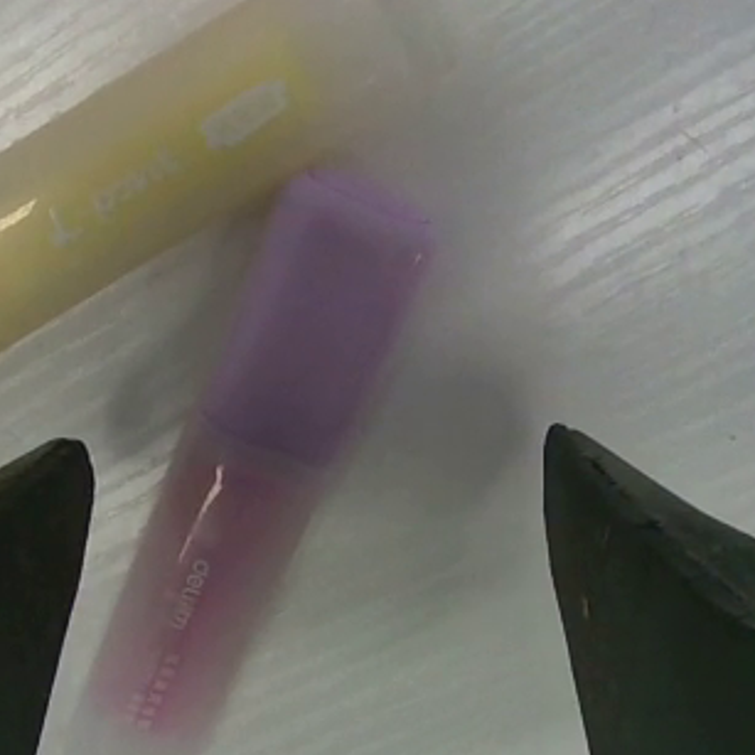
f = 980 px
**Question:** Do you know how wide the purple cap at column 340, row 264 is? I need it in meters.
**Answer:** I'd say 0.022 m.

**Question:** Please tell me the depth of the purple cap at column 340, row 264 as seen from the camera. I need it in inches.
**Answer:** Approximately 5.3 in.

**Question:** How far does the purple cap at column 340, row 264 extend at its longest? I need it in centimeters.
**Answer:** Somewhere around 4.1 cm.

